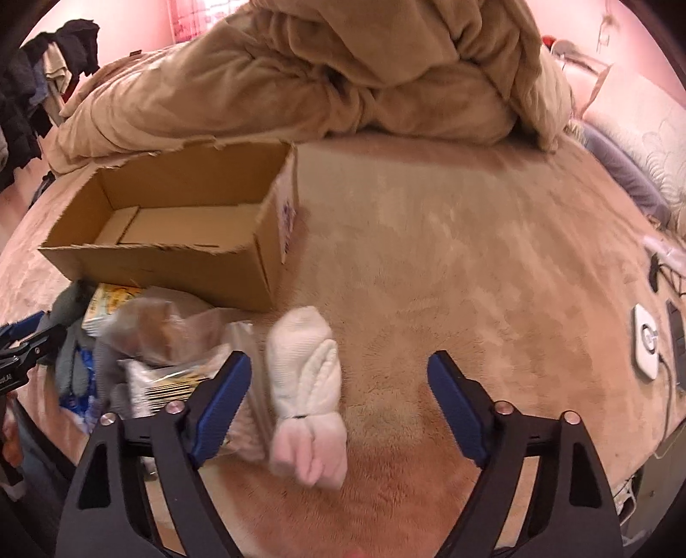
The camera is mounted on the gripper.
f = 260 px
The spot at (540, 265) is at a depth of 8 in.
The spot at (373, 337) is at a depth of 7 in.
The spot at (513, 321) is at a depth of 7 in.
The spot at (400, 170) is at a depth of 11 in.
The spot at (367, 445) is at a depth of 5 in.
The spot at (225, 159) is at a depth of 8 in.
